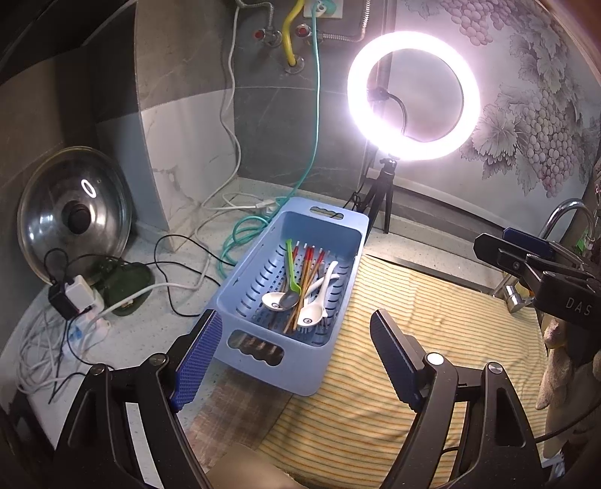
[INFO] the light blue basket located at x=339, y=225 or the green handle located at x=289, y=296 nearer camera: The green handle
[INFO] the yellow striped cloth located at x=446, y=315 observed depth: 14.1 inches
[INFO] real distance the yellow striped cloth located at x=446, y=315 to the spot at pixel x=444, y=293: 2.1 inches
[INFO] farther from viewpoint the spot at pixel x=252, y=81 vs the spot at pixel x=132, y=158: The spot at pixel x=252, y=81
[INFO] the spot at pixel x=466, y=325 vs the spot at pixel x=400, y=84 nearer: The spot at pixel x=466, y=325
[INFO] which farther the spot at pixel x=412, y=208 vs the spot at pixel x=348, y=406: The spot at pixel x=412, y=208
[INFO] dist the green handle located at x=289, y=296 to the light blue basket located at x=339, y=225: 7.0 inches
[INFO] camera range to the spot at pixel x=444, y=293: 15.6 inches
